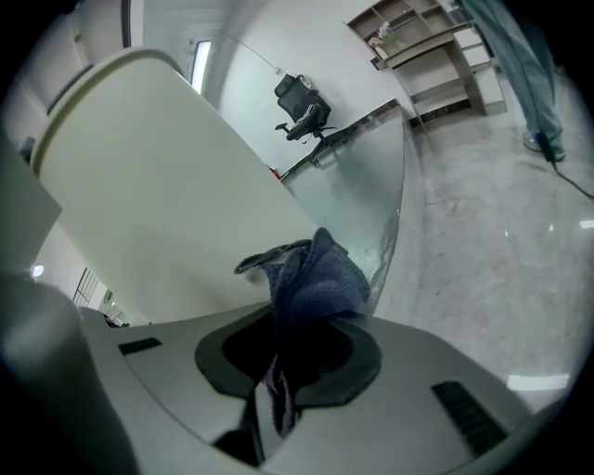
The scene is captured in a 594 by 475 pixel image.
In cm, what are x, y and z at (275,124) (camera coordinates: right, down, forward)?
(-36.6, -187.0, 205.0)

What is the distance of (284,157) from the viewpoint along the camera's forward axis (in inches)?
100.63

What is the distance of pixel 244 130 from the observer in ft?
8.025

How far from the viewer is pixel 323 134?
5.693 ft

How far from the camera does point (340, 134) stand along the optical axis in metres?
1.649

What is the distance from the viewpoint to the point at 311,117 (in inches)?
47.25

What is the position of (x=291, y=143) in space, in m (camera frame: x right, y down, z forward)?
(-0.080, -1.582, 2.219)

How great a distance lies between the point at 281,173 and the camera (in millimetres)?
2933

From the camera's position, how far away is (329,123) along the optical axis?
63.60 inches

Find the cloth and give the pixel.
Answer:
(312, 279)

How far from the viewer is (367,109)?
1.229 metres
